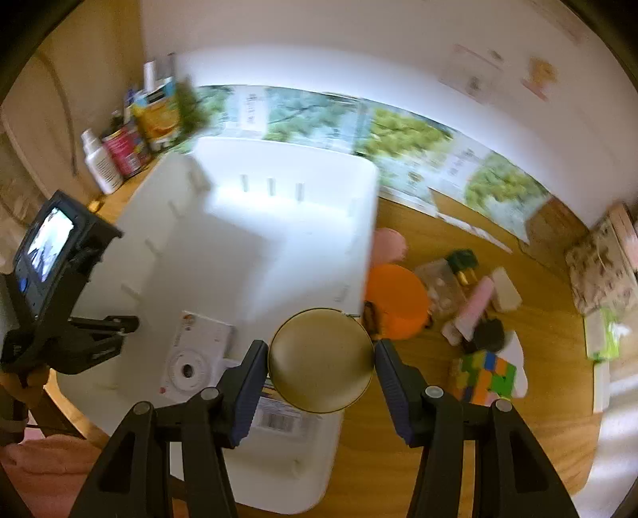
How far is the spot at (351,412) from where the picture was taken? About 21.4 cm
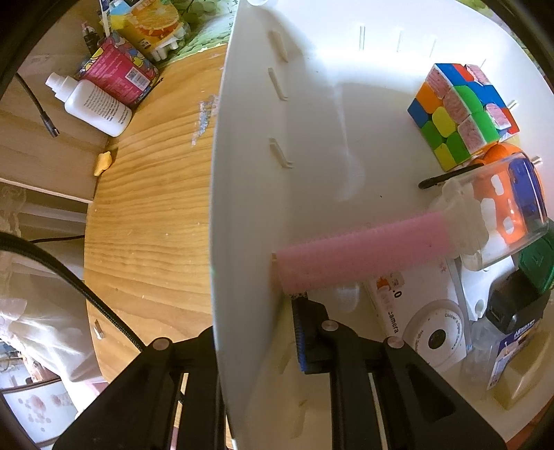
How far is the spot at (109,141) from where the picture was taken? About 51.3 cm
